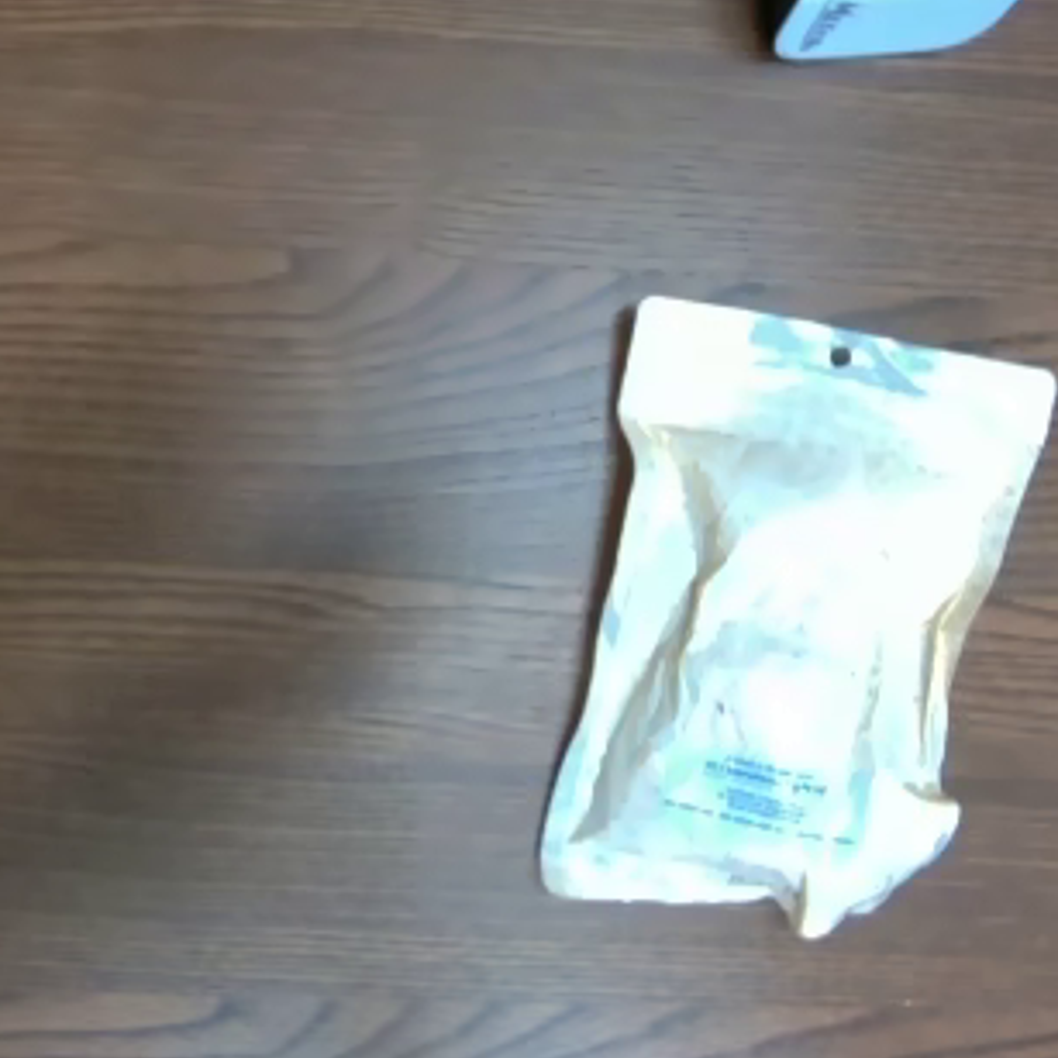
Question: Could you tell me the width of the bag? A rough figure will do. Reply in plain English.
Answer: The real-world width of the bag is close to 5 inches.

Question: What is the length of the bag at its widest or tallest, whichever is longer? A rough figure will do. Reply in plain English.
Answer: In the real world, the longest dimension of the bag is about 9 inches.

